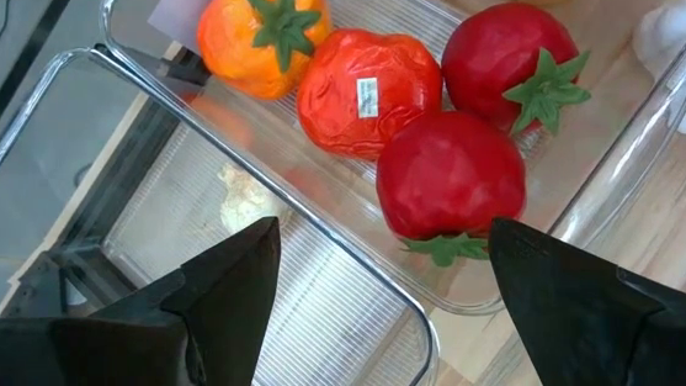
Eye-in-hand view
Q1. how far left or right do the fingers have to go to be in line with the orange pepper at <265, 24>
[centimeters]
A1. Looks like 5.5 cm left.

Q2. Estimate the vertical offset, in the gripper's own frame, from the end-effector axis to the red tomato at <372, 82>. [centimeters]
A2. The TCP, moving up or down in gripper coordinates to center on the red tomato at <372, 82>, needs to go 2.7 cm up.

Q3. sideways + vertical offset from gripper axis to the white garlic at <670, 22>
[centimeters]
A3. Move the gripper 17.7 cm right and 5.6 cm up.

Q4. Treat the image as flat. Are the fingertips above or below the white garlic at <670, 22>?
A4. In the image, the fingertips are below the white garlic at <670, 22>.

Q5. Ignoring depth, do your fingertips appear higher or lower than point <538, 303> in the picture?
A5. In the picture, the fingertips appear higher than point <538, 303>.

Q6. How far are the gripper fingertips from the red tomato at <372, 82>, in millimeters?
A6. It measures 111 mm.

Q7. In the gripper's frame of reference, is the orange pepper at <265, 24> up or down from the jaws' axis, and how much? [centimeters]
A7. You'd move 5.5 cm up.

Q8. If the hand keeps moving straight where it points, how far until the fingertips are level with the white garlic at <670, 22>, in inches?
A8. Approx. 5.9 in.

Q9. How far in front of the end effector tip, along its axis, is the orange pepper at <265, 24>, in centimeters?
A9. Looks like 13.2 cm.

